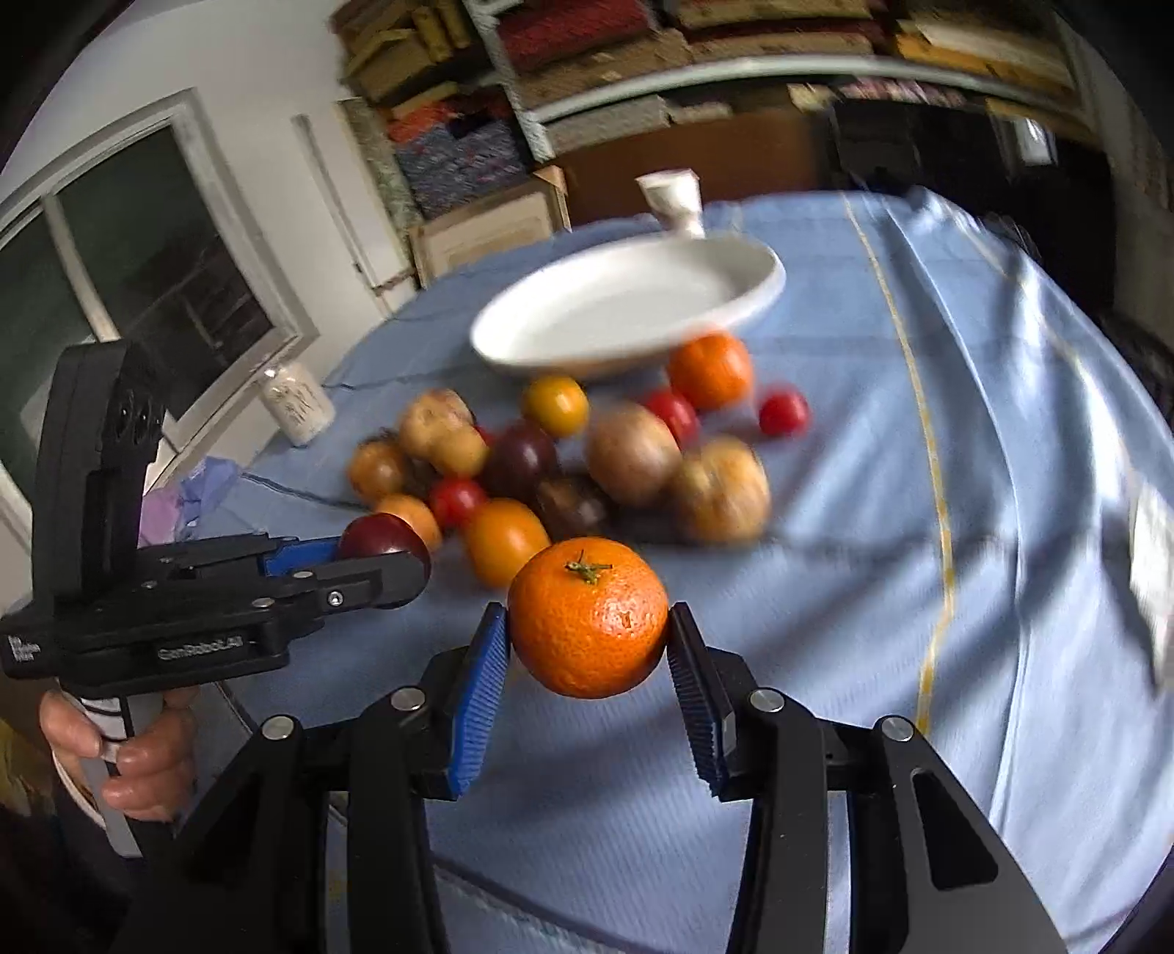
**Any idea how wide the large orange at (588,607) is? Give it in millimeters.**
I'd estimate 39 millimeters.

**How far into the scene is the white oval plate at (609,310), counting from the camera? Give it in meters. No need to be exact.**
Maybe 0.38 meters.

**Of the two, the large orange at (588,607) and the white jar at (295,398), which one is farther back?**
The white jar is more distant.

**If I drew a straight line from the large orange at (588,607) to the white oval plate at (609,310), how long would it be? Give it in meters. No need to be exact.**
Best guess: 0.34 meters.

